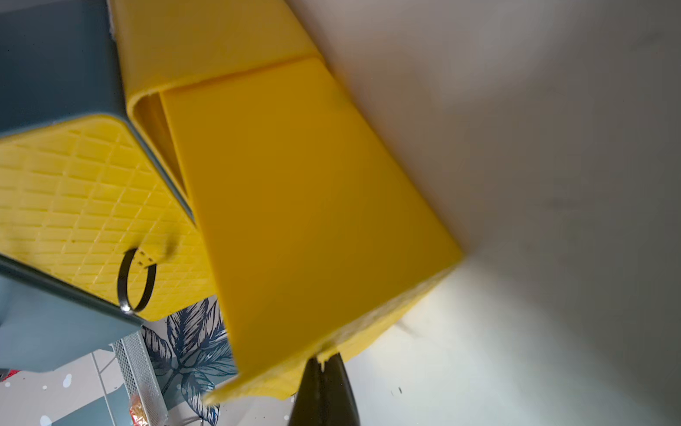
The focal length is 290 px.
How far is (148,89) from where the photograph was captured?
87 millimetres

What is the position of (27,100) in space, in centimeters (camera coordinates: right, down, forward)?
(-9.9, -3.3, 8.3)

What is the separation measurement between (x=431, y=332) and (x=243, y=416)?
68.3cm

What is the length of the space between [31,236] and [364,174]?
0.141 m

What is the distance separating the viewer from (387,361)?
171 mm

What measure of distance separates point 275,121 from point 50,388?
0.785m

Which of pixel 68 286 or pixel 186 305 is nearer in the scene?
pixel 68 286

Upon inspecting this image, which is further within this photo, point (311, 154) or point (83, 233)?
point (83, 233)

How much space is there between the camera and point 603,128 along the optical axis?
45mm

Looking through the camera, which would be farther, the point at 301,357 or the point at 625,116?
the point at 301,357

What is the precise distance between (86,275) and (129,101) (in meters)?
0.114

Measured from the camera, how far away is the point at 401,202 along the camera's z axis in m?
0.085

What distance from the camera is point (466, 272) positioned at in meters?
0.083

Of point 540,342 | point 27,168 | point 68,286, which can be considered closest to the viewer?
point 540,342

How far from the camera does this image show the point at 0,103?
0.082 m

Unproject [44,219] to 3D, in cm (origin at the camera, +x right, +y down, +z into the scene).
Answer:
(-12.0, 0.3, 10.9)

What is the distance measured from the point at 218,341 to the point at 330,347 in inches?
25.25

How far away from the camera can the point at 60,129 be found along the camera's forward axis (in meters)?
0.084

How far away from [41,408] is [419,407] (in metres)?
0.773

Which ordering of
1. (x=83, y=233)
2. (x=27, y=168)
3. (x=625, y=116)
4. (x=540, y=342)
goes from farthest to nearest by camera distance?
1. (x=83, y=233)
2. (x=27, y=168)
3. (x=540, y=342)
4. (x=625, y=116)

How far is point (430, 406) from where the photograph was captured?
5.35 inches

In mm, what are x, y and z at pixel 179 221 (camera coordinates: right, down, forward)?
(-86, 4, 149)

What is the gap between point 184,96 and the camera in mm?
89
